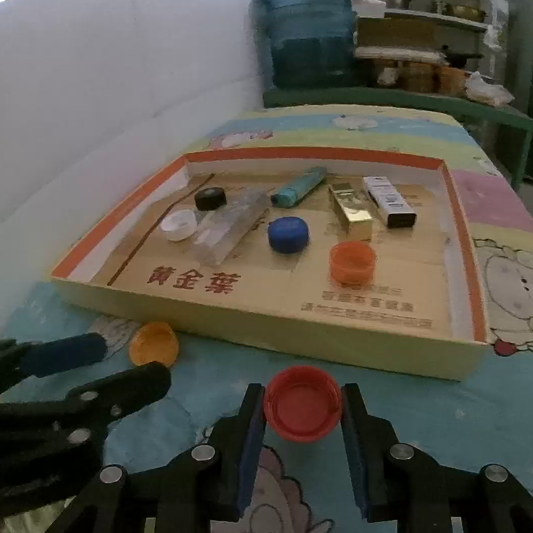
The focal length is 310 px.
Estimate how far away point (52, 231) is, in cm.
26.0
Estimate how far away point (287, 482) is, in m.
0.121
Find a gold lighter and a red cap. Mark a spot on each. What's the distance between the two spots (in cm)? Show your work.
Gold lighter: at (351, 211), depth ≈ 21.9 cm
Red cap: at (304, 398), depth ≈ 11.7 cm
Gap across the image ≈ 11.2 cm
Depth gap = 21.9 - 11.7 = 10.2 cm
Distance = sqrt(gap across the image^2 + depth gap^2) = sqrt(11.2^2 + 10.2^2) = 15.1 cm
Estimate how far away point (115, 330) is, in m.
0.185
